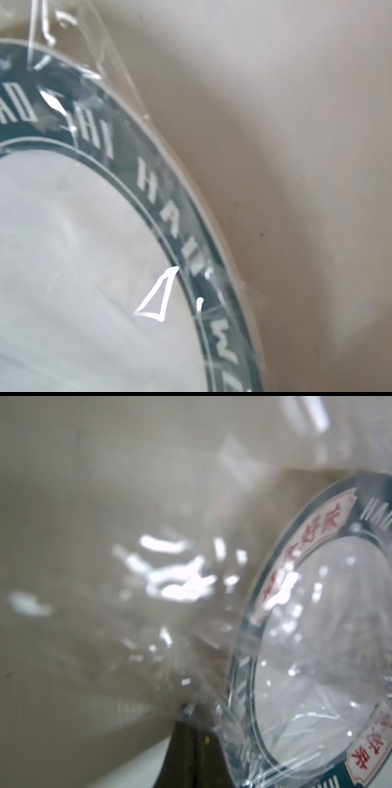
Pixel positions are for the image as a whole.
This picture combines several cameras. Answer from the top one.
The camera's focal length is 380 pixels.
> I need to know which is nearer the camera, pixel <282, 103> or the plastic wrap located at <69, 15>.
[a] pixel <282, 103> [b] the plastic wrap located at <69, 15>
[a]
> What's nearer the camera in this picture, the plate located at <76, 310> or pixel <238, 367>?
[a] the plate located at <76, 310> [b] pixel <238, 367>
[b]
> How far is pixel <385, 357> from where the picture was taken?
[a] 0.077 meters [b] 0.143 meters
[a]
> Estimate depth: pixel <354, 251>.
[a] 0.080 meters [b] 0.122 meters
[a]
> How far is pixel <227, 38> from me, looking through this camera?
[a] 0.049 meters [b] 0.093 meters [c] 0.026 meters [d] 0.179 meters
[b]
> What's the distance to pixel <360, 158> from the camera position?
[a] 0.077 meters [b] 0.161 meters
[a]
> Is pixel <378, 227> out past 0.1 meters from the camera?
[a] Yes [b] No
[b]
